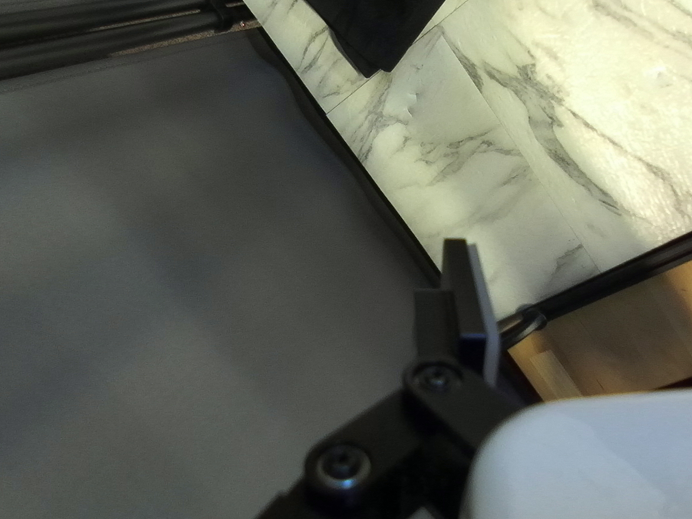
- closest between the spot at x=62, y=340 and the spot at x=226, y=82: spot at x=62, y=340
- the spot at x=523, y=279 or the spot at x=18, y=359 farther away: spot at x=523, y=279
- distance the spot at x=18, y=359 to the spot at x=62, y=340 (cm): 3
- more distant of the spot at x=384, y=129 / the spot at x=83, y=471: spot at x=384, y=129
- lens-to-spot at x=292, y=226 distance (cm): 59
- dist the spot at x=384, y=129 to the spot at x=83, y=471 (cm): 44
